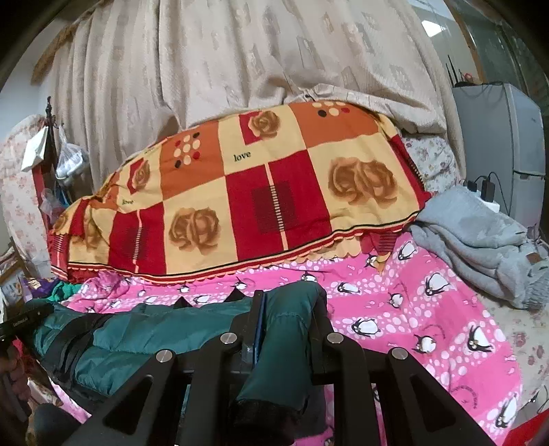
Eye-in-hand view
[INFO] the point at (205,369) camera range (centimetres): 6
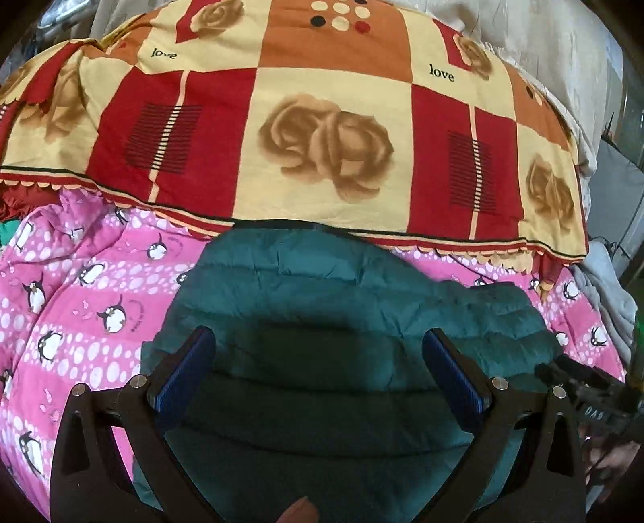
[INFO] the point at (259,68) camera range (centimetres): 31
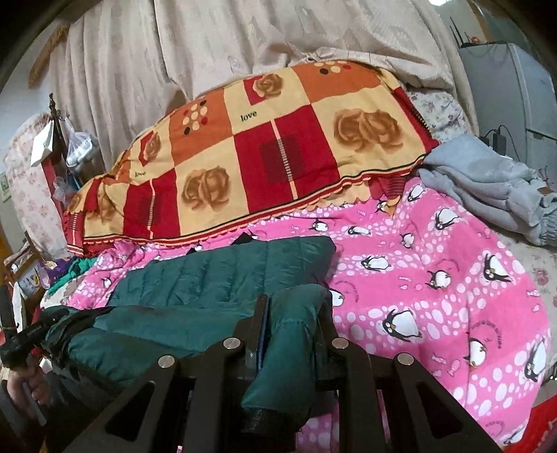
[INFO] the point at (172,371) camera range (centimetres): 6
